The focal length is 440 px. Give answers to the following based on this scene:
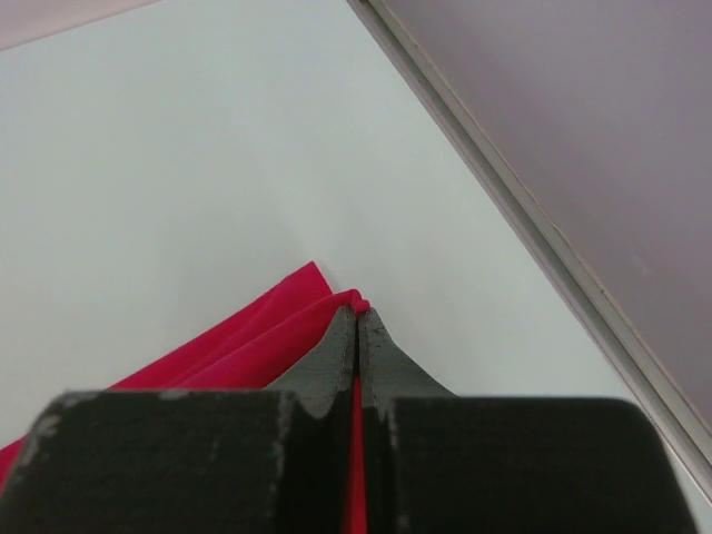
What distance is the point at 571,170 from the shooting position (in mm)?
269

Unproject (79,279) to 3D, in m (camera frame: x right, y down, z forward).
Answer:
(-0.157, 0.005, 0.241)

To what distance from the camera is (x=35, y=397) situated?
21.3 cm

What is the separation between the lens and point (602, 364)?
0.213 meters

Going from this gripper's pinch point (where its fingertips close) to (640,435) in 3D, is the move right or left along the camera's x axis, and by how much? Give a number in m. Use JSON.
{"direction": "right", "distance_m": 0.022}

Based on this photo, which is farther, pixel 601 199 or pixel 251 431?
pixel 601 199

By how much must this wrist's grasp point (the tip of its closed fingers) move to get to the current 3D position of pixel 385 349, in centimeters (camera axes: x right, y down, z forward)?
(0.7, 0.2, -4.7)

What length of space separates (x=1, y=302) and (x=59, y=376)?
0.061 m

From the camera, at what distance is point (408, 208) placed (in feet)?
0.835

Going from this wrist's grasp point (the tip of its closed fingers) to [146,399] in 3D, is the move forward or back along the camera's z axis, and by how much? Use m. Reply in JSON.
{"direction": "back", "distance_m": 0.115}

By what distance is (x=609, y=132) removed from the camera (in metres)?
0.229

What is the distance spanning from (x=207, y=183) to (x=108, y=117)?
9.7 centimetres

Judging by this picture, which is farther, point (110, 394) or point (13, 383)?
point (13, 383)

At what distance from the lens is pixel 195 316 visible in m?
0.229

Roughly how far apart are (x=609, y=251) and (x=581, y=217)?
28 millimetres

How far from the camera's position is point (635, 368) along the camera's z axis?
0.259 m

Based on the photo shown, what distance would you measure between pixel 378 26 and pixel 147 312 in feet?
1.089

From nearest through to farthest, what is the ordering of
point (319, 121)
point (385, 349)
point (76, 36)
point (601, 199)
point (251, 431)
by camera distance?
point (251, 431), point (385, 349), point (601, 199), point (319, 121), point (76, 36)

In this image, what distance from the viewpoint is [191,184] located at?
0.875 feet

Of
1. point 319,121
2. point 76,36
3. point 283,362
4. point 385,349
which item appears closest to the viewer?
point 385,349

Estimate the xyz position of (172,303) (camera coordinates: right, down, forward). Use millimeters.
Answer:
(-101, 18, 233)

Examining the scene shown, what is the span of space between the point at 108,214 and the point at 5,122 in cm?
11.9

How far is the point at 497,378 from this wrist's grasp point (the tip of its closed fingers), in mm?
99

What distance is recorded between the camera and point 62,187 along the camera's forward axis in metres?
0.269

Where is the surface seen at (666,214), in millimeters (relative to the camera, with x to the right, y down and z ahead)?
(153, -28, 216)

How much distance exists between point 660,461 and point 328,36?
0.348 meters
